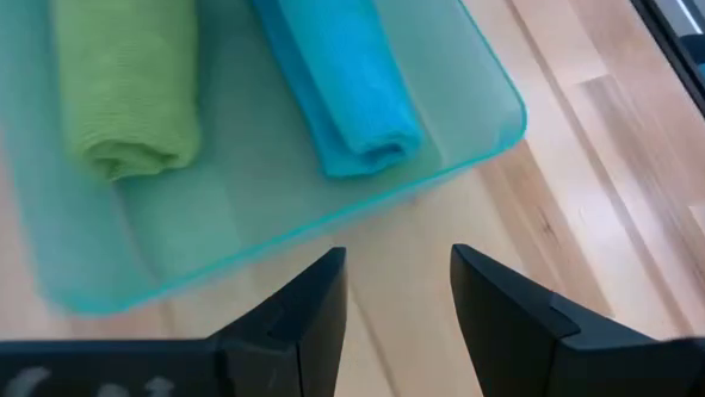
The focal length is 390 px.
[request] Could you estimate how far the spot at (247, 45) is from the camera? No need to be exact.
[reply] Approximately 22 cm.
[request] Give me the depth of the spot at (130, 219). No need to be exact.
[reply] 19 cm or so.
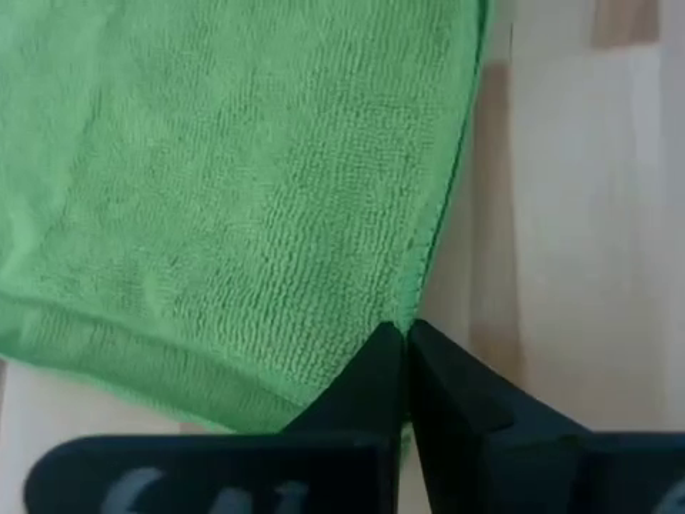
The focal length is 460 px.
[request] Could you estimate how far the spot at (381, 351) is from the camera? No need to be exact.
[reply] Approximately 9 cm.
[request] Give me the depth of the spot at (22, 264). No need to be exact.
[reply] 16 cm or so.
